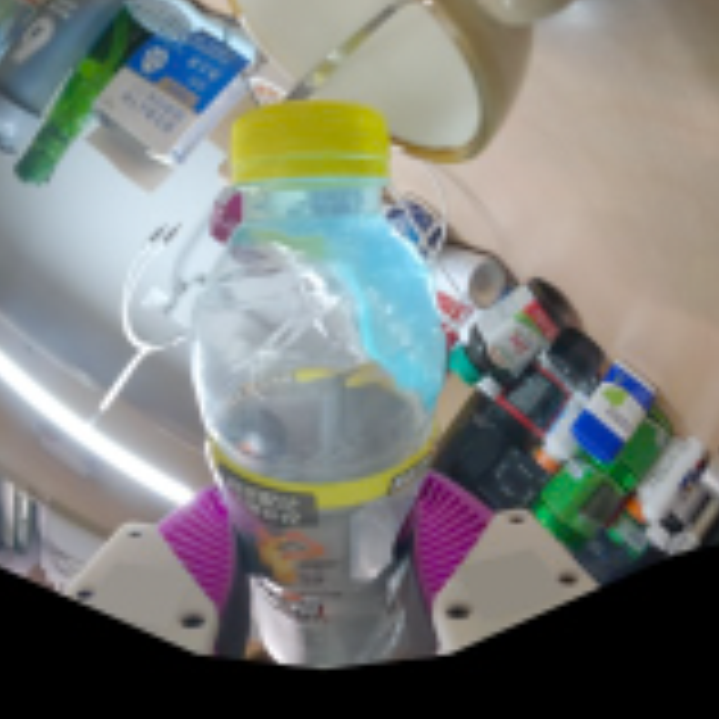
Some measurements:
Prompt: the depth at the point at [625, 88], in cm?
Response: The camera is 9 cm from the point at [625, 88].

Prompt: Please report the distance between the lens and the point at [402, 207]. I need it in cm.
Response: The depth is 39 cm.

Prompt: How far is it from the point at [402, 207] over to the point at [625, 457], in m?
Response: 0.37 m

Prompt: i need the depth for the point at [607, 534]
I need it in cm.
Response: Roughly 50 cm from the viewpoint.

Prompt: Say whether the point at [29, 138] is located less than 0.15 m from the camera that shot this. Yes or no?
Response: no

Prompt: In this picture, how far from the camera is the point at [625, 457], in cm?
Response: 35 cm.

